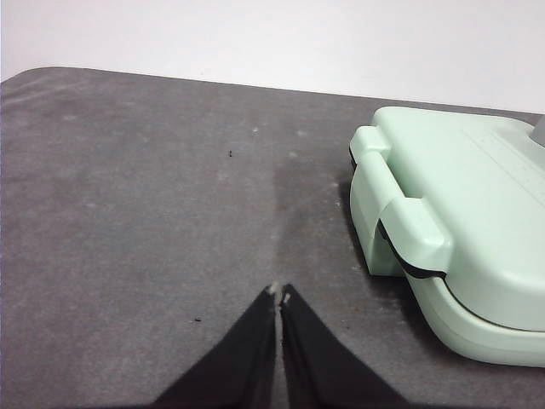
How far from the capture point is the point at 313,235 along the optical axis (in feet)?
1.111

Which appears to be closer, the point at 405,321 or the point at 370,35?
the point at 405,321

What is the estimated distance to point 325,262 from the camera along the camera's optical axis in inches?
12.24

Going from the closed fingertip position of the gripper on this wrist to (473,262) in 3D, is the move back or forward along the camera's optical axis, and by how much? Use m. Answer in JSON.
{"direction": "forward", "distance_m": 0.081}

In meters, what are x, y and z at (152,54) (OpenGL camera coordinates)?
(-0.212, 0.252, -0.651)

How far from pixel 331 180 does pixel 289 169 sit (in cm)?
5.0

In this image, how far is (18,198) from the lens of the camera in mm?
336

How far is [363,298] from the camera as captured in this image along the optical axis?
0.927ft

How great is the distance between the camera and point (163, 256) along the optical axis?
0.295m

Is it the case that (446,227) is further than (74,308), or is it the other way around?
(74,308)

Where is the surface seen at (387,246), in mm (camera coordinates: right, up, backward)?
(78, -30, -277)

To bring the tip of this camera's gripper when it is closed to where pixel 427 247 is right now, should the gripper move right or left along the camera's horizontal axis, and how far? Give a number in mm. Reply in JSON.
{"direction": "right", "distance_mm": 84}

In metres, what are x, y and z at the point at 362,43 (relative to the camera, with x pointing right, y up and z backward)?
(0.141, 0.272, -0.655)

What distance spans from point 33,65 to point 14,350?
59.9 cm

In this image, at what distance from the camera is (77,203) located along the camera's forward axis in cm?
33.9

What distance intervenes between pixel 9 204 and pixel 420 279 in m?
0.330

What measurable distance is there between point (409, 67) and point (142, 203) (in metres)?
0.539

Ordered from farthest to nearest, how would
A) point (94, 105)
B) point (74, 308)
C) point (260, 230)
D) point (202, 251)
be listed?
point (94, 105), point (260, 230), point (202, 251), point (74, 308)

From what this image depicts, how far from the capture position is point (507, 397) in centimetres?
22.9

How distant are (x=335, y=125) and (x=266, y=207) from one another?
0.814ft

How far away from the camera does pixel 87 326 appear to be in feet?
0.778

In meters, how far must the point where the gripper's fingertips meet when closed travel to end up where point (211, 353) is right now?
0.044

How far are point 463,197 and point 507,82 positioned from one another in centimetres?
58.5

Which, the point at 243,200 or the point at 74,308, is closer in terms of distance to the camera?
the point at 74,308

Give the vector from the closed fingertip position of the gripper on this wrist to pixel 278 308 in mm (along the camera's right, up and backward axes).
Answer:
(-1, -5, -4)

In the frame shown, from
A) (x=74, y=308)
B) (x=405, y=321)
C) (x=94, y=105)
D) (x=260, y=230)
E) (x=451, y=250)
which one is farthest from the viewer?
(x=94, y=105)

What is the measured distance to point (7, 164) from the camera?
0.379 m
